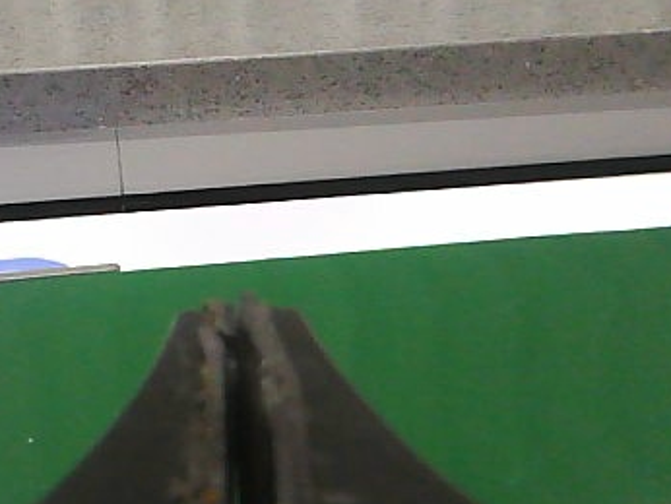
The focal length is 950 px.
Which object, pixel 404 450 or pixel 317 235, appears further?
pixel 317 235

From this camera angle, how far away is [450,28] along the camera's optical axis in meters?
0.57

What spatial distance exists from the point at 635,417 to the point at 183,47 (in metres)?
0.34

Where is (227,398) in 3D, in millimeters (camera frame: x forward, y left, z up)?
(101, 11, -15)

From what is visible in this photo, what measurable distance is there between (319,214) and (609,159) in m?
0.19

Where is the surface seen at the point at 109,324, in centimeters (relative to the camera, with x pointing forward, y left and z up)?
(34.4, 8.2, -2.7)

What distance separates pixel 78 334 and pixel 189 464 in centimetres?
27.2

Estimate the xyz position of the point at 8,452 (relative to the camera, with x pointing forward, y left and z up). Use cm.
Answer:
(28.9, 9.9, -6.1)

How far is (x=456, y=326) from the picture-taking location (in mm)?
347

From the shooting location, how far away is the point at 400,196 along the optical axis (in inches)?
22.38

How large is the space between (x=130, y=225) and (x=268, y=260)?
0.620ft

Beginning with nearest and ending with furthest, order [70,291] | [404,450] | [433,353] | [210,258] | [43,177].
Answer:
[404,450] < [433,353] < [70,291] < [210,258] < [43,177]

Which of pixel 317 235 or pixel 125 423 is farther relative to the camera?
pixel 317 235

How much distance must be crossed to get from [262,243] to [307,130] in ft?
0.27

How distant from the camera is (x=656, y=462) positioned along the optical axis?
291mm

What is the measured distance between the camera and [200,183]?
0.57 metres

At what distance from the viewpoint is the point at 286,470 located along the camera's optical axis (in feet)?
0.26

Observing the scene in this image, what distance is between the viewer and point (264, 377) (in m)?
0.10

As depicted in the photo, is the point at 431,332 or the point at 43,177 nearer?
the point at 431,332

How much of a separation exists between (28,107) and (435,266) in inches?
10.52

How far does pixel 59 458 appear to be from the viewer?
28.7cm

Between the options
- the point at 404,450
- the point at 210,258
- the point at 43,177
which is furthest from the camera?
the point at 43,177

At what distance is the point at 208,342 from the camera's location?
0.343ft
